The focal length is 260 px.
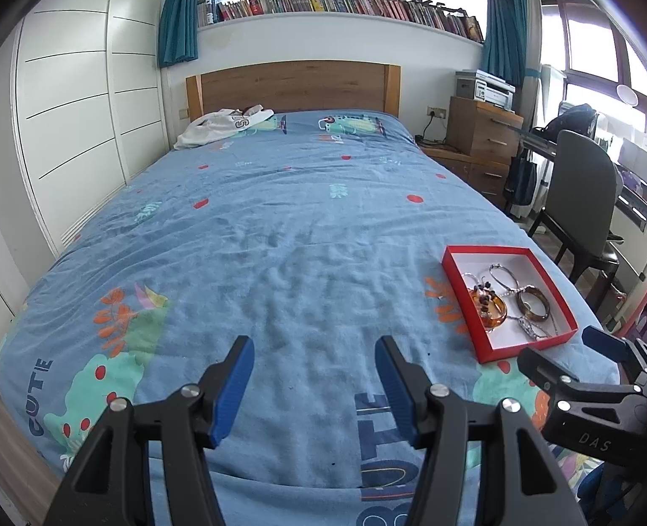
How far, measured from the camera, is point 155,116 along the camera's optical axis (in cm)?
145.5

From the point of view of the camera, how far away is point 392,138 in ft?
4.259

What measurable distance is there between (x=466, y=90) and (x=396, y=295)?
195.5 cm

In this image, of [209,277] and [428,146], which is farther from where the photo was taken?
[428,146]

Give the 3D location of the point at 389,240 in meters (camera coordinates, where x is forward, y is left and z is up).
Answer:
(0.473, -0.123, 0.043)

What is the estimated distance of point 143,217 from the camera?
0.567 meters

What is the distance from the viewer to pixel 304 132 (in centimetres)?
129.1

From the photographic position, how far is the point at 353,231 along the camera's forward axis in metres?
0.496

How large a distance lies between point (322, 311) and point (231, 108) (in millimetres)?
1845

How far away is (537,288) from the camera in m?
0.352

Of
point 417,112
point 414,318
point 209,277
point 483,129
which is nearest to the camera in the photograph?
point 414,318

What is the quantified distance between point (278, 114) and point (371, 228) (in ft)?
4.293

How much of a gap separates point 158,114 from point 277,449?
2258 millimetres

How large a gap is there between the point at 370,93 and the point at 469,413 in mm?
1989

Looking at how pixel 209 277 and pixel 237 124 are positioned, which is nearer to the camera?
pixel 209 277

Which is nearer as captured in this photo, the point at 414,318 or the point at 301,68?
the point at 414,318

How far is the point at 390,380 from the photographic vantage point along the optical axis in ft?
0.296

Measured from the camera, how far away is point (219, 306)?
1.136 feet

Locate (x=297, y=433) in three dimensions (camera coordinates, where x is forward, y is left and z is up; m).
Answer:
(0.217, 0.025, -0.169)

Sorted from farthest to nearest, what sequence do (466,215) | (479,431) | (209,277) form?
(466,215), (209,277), (479,431)

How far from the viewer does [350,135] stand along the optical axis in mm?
1293

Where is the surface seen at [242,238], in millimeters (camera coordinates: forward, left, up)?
(468, 151, 46)

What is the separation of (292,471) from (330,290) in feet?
0.808
